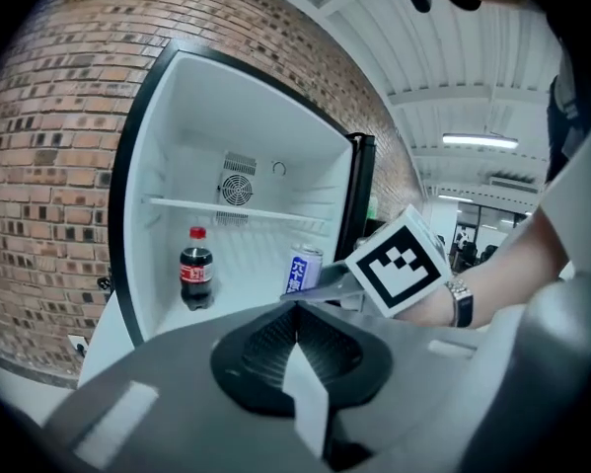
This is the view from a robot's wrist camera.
measured depth of point (246, 196) - 38.1 centimetres
measured depth of the cola bottle at (195, 269) - 22.3 centimetres
measured depth of point (158, 293) - 20.7 centimetres
measured depth of point (237, 202) - 37.0 centimetres
measured depth of point (179, 308) - 23.2 centimetres
